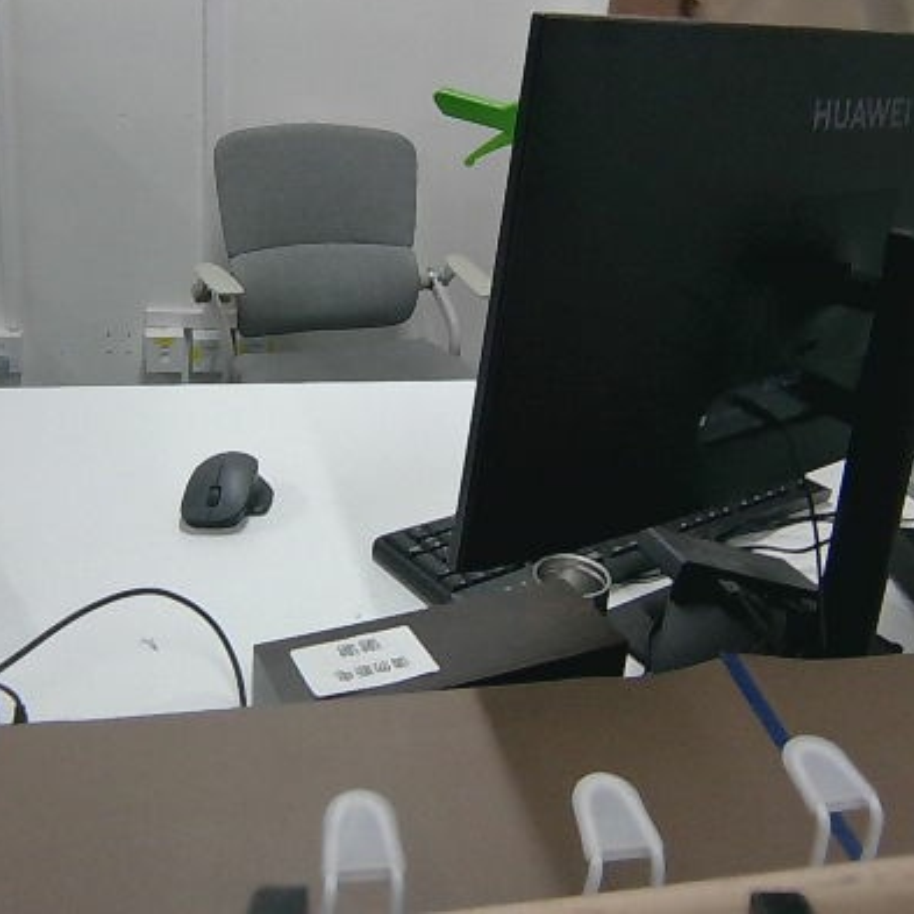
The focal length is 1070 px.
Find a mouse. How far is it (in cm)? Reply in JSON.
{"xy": [229, 489], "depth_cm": 93.0}
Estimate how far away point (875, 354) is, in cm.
66.8
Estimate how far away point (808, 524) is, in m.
1.005
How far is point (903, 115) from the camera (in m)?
0.702
